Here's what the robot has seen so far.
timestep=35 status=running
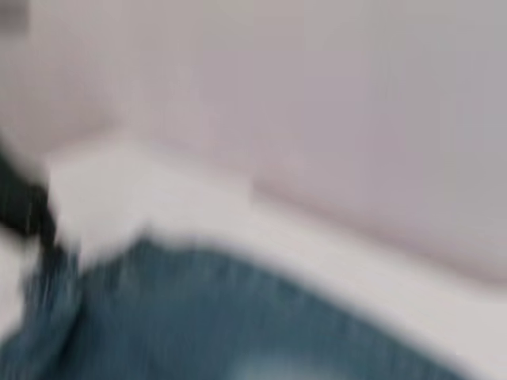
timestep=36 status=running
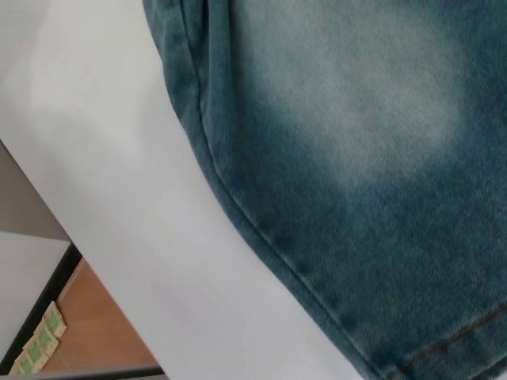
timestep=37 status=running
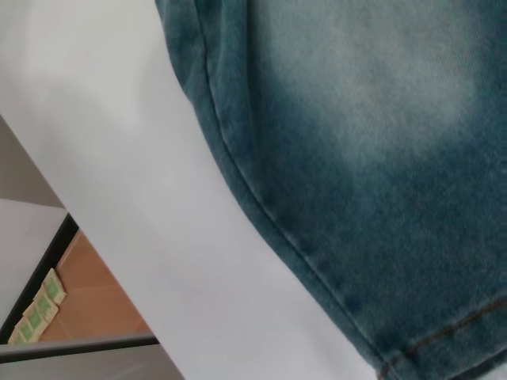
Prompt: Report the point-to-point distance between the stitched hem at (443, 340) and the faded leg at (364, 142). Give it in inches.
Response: Around 3.6 inches

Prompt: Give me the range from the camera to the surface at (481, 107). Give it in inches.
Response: Around 7.8 inches

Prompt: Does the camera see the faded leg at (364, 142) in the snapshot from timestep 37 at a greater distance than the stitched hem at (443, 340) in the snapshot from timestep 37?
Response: Yep

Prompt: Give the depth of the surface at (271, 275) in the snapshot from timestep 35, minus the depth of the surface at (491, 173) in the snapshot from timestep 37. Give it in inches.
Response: 12.3 inches

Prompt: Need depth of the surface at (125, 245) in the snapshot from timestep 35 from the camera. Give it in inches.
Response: Around 23.4 inches

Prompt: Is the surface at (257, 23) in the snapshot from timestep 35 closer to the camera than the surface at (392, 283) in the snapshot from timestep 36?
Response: Nope

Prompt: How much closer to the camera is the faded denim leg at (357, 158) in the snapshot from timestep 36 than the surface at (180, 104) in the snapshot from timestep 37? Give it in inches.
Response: 2.6 inches

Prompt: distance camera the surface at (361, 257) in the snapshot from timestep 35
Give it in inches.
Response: Around 20.7 inches

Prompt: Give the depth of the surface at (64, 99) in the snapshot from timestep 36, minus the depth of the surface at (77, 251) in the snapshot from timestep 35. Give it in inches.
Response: -8.0 inches

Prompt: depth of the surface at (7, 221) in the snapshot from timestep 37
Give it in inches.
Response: Around 44.0 inches

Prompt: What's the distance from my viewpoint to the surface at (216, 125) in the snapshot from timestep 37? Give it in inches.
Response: Around 10.9 inches

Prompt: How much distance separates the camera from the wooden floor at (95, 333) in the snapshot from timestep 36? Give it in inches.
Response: Around 45.7 inches

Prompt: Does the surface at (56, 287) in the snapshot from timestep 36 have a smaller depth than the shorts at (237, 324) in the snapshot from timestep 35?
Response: Nope

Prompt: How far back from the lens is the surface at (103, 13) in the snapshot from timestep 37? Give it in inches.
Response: Around 14.2 inches

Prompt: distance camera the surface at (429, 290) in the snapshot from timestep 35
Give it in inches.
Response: Around 18.5 inches

